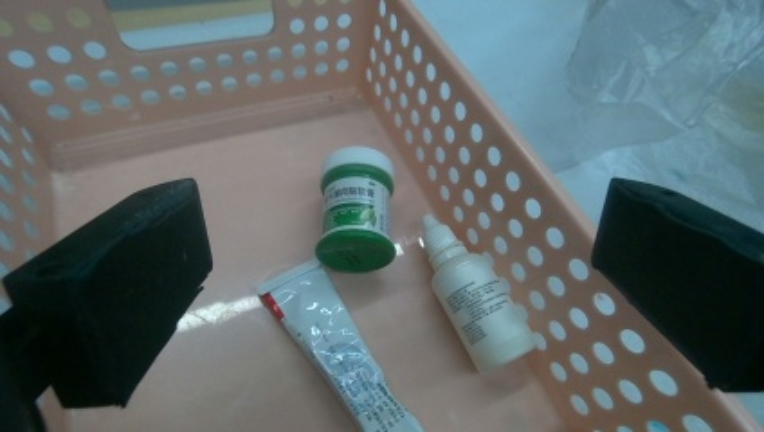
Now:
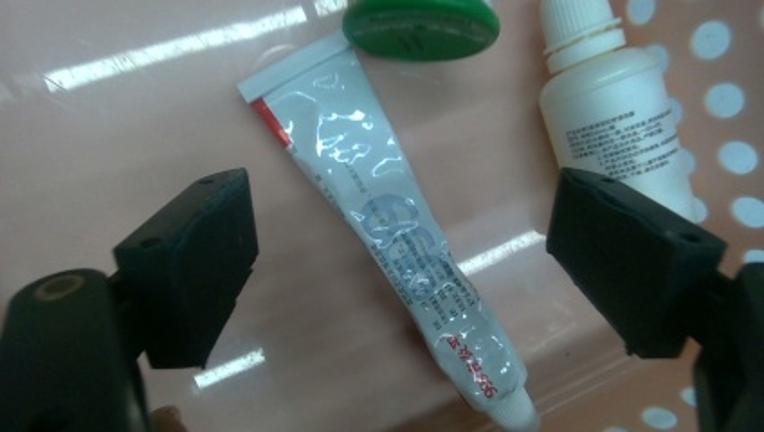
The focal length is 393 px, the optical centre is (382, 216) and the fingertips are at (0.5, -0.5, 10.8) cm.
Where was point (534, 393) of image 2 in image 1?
out of view
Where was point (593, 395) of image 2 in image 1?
out of view
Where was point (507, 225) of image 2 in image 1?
[427, 374]
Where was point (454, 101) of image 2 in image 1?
[384, 292]
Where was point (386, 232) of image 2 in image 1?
[341, 366]
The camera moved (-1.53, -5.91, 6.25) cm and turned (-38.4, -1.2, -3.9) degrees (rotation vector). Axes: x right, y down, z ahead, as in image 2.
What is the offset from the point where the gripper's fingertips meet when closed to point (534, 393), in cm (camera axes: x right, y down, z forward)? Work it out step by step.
Same point in image 1: out of view, so can't triangulate
Depth by eye ≈ 13.5 cm
Right of the camera = (x - centre x) * depth / focal length = (534 - 382) * 13.5 / 393 = 5.2 cm
Down from the camera = (y - centre y) * depth / focal length = (393 - 216) * 13.5 / 393 = 6.1 cm
Offset = (right, down, depth) - fingertips = (5.2, 6.1, 13.5) - (0.5, -0.5, 10.8) = (4.7, 6.6, 2.7) cm
Between the fingers? no
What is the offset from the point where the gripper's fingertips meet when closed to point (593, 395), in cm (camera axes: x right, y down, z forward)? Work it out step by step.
Same point in image 1: out of view, so can't triangulate
Depth by eye ≈ 13.4 cm
Right of the camera = (x - centre x) * depth / focal length = (593 - 382) * 13.4 / 393 = 7.2 cm
Down from the camera = (y - centre y) * depth / focal length = (395 - 216) * 13.4 / 393 = 6.1 cm
Offset = (right, down, depth) - fingertips = (7.2, 6.1, 13.4) - (0.5, -0.5, 10.8) = (6.7, 6.6, 2.6) cm
Between the fingers? no
